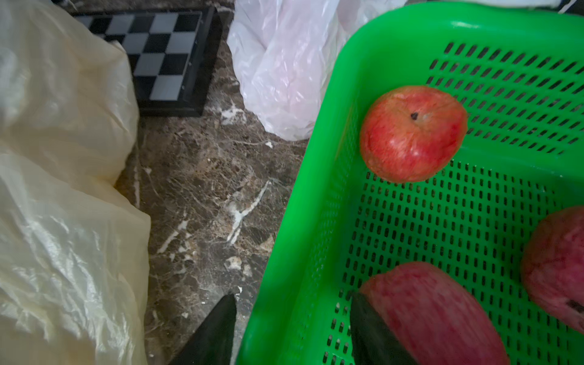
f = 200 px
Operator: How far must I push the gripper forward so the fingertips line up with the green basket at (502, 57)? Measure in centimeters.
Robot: About 10.3 cm
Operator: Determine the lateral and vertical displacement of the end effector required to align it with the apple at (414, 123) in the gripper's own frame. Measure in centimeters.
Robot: Right: 8.4 cm, then up: 6.1 cm
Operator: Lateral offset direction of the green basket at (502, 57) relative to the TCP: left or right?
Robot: Right
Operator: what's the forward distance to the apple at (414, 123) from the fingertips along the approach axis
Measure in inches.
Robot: About 3.5 in
